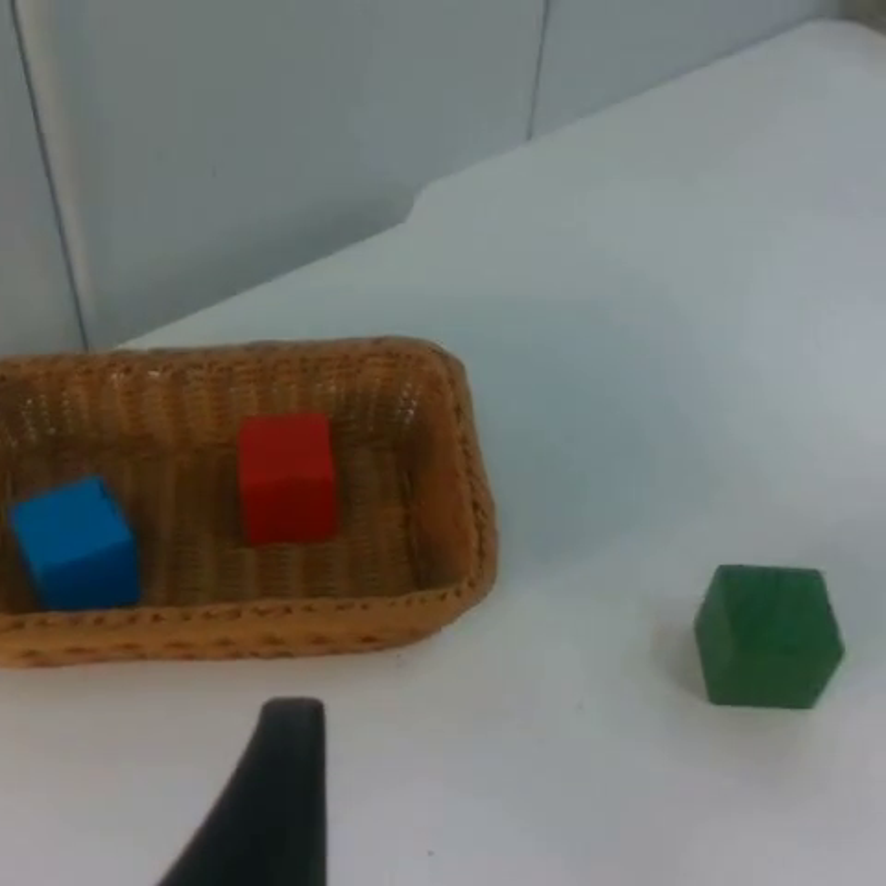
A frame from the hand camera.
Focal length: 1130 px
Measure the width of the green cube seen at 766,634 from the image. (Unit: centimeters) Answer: About 6.8 centimeters, judging by the image.
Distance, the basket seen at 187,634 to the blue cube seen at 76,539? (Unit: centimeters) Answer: It comes to 7.9 centimeters.
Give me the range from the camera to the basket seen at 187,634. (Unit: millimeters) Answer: 515 millimeters from the camera.
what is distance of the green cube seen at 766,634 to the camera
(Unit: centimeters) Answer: About 52.2 centimeters.
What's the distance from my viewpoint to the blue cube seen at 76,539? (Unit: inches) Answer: The camera is 21.7 inches from the blue cube seen at 76,539.
